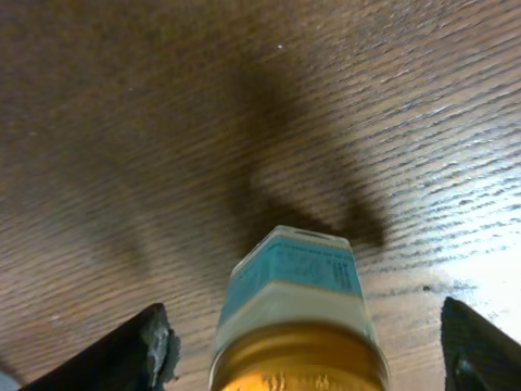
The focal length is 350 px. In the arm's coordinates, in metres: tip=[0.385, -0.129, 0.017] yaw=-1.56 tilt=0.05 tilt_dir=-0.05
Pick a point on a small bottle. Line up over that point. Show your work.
Small bottle: pixel (295, 338)
Going straight down, the gripper lands at: (290, 269)
Error right in the image: about 0.001 m
Error up in the image: about 0.014 m (as if seen from straight overhead; perspective puts the point's pixel below the landing spot)
Image right, in the arm's axes = (cos(yaw), sin(yaw)) = (cos(-1.56), sin(-1.56)) = (0.011, -1.000)
Image up, in the arm's axes = (-sin(yaw), cos(yaw)) = (1.000, 0.011)
Move = error right * image right + error up * image up = 0.001 * (0.011, -1.000) + 0.014 * (1.000, 0.011) = (0.014, -0.001) m
Target = tip + move = (0.385, -0.129) + (0.014, -0.001) = (0.399, -0.130) m
Length of the move = sqrt(0.014^2 + (-0.001)^2) = 0.014 m
Lined up before moving (within 0.02 m)? 0.014 < 0.02, so yes
